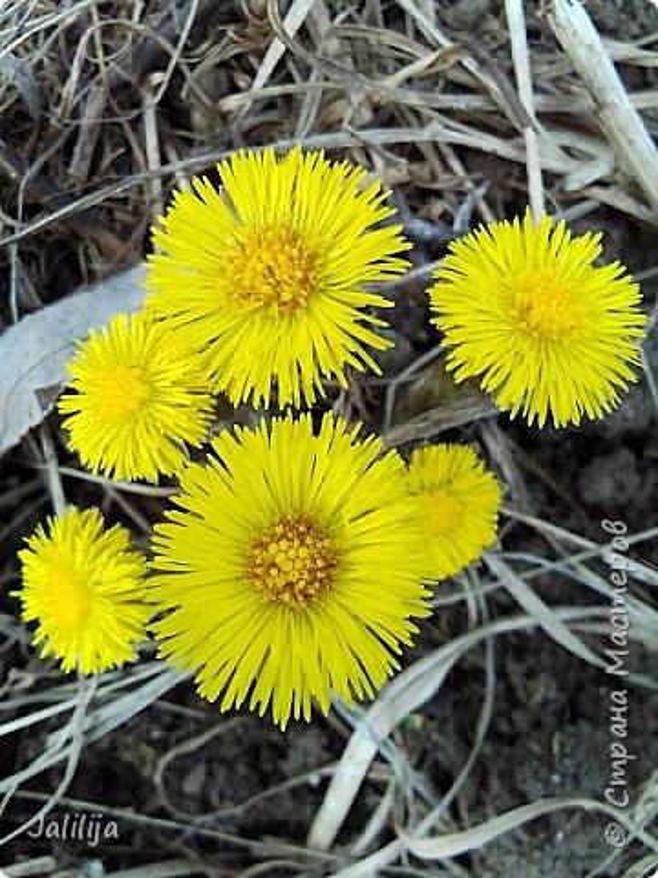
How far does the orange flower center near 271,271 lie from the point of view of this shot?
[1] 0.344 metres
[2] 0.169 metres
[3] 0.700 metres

[2]

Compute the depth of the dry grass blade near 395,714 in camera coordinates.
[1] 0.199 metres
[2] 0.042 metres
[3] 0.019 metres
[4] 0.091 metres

[1]

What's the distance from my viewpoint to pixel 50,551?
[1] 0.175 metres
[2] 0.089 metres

[1]

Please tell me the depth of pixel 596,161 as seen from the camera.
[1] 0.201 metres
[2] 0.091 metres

[1]

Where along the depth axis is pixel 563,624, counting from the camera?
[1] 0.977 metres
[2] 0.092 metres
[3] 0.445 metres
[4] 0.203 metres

[4]

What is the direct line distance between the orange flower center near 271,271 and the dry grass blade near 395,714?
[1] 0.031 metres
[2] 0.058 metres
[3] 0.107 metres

[2]

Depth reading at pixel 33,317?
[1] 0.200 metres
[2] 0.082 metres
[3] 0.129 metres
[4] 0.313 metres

[1]

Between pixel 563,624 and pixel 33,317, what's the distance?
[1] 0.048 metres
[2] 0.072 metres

[2]

